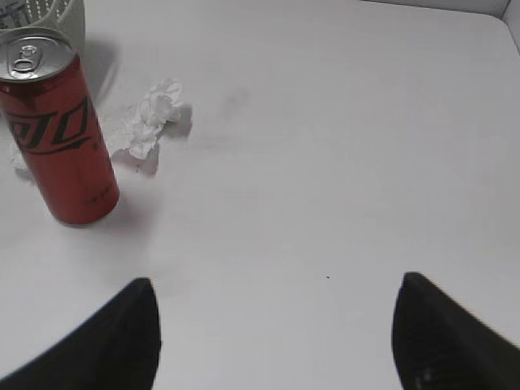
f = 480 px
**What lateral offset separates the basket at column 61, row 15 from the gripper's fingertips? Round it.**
left by 19 cm

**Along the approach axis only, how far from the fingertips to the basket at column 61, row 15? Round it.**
37 cm

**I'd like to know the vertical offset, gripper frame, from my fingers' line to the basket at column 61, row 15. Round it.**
up by 6 cm

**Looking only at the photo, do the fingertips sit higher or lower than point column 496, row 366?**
higher

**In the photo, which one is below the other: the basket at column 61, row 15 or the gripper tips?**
the gripper tips

